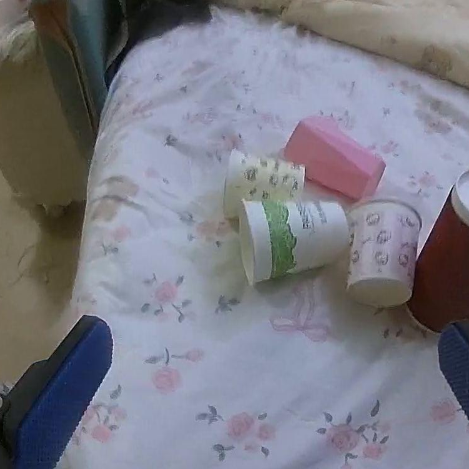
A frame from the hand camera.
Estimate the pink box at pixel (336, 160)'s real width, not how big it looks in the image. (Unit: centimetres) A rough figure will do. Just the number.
6

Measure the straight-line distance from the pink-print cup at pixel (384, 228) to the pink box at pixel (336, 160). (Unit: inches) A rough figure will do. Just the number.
4

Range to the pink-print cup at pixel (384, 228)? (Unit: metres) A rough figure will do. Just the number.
0.29

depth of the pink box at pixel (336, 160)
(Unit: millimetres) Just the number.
381

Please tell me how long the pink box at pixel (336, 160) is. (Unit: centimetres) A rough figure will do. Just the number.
10

